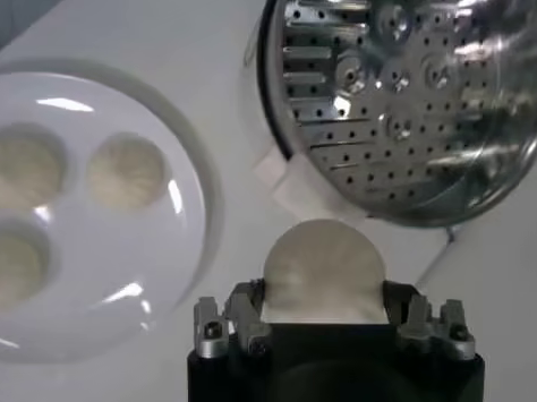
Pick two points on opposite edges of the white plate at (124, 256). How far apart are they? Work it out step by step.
True span ≈ 33.3 cm
Edge pixels: (72, 77), (72, 359)
Span in pixels = 359 - 77 = 282 px
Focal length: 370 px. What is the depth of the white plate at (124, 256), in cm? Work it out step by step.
Distance = focal length × true span / span in pixels = 370 × 33.3 / 282 = 43.7 cm
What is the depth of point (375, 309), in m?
0.221
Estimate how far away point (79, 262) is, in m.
0.441
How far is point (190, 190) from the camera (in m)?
0.456
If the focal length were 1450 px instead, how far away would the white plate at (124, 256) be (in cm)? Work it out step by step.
Distance = focal length × true span / span in pixels = 1450 × 33.3 / 282 = 171.2 cm
